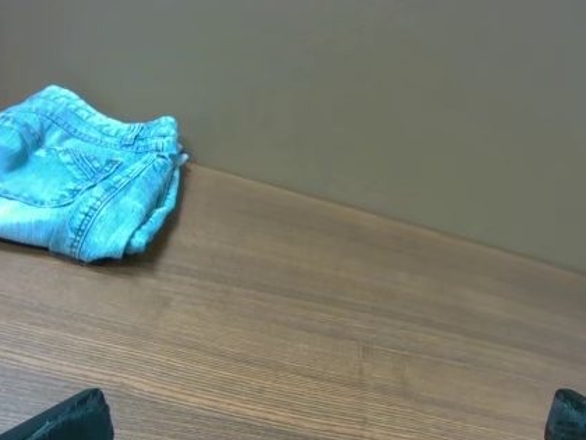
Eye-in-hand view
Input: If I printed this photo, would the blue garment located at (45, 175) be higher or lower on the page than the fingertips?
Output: higher
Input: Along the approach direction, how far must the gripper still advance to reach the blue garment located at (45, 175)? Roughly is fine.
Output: 34 cm
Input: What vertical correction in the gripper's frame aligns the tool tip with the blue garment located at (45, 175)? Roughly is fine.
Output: down by 5 cm
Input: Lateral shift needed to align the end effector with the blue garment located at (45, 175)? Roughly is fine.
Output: left by 27 cm
